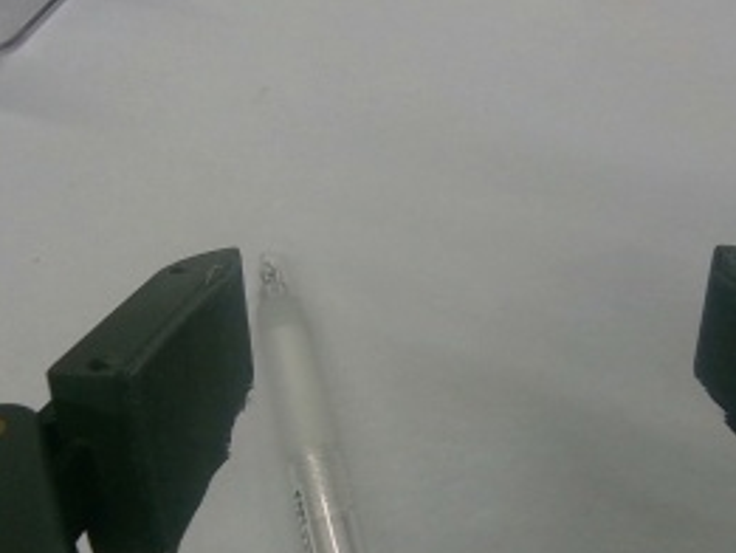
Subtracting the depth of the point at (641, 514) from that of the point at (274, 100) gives 3.2 inches.
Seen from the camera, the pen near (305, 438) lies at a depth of 5.3 inches.
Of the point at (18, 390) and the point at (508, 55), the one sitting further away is the point at (508, 55).
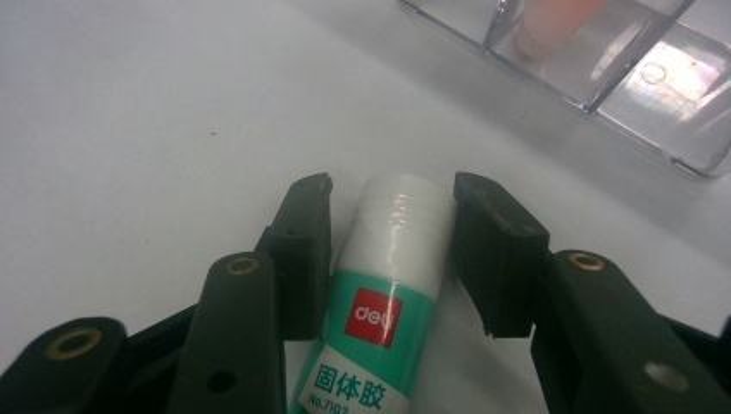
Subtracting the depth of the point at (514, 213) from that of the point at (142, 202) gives 1.4 inches.
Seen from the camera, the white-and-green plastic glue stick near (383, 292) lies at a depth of 3.3 inches.
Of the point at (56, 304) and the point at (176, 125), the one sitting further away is the point at (176, 125).
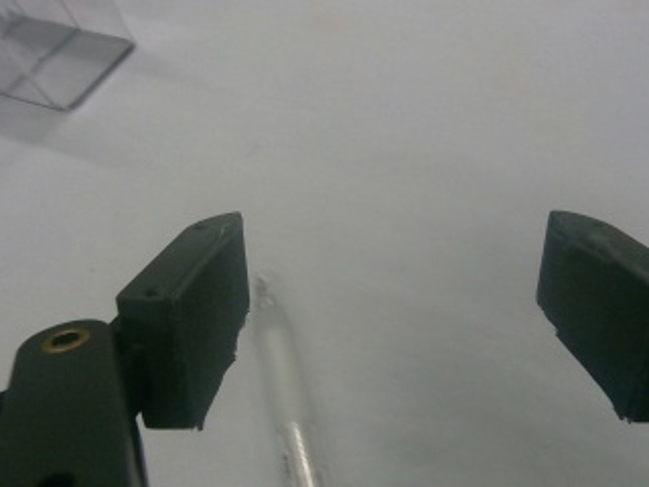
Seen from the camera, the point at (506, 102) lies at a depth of 7.7 inches.
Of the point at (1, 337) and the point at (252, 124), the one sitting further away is the point at (252, 124).
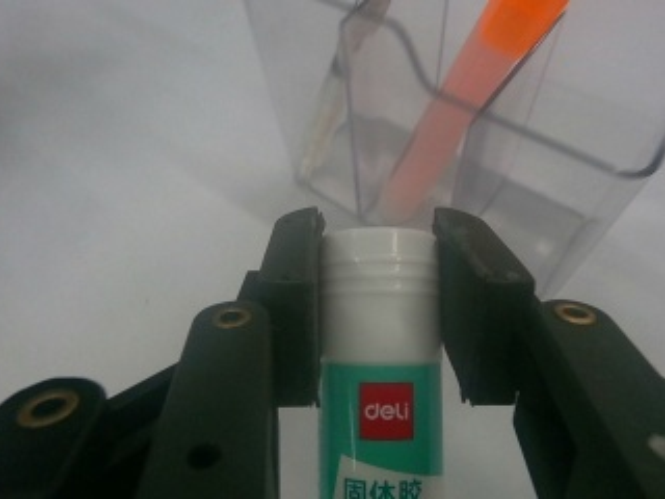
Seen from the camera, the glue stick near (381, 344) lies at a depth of 3.4 inches.
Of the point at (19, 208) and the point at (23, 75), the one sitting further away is the point at (23, 75).
